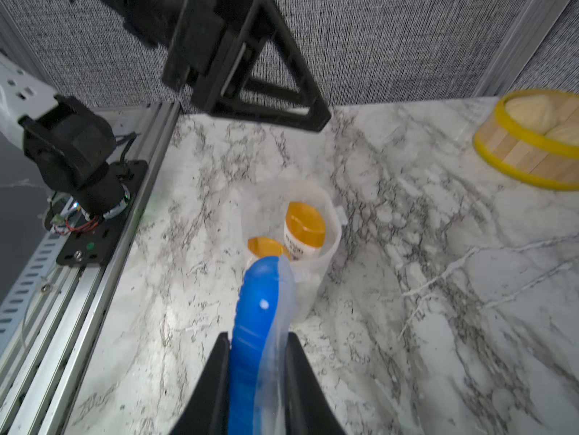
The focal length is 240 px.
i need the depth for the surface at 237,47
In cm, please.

12.3

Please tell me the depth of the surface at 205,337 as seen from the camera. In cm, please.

26.0

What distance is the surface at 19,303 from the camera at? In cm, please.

26.3

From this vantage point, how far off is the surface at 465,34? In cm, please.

55.3

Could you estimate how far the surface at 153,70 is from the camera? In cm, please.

51.2

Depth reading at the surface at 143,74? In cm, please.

51.5

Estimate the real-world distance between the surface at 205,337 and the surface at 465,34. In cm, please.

72.6

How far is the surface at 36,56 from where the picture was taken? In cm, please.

46.1

